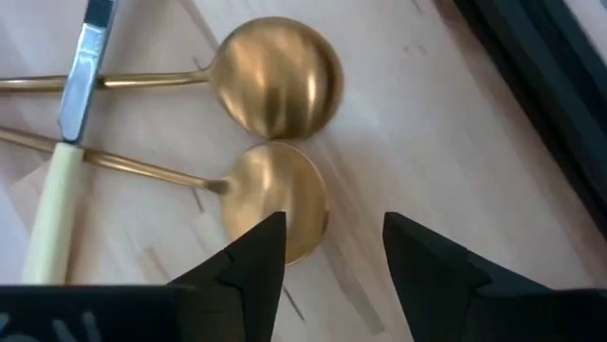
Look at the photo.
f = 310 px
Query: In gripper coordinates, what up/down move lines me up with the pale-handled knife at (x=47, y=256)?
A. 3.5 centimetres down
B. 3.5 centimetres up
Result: A.
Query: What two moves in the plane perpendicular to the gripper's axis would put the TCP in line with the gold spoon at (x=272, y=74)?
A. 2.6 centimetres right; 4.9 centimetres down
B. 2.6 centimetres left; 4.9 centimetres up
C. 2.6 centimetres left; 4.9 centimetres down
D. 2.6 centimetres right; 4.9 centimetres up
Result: B.
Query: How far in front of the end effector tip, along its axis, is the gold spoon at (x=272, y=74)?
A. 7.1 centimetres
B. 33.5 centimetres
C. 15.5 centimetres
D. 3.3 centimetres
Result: D.
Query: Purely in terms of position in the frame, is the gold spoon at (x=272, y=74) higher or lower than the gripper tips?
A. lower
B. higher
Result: B.
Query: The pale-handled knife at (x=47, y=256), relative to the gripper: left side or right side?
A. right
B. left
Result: B.
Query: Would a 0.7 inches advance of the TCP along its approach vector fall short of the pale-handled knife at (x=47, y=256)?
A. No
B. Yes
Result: B.
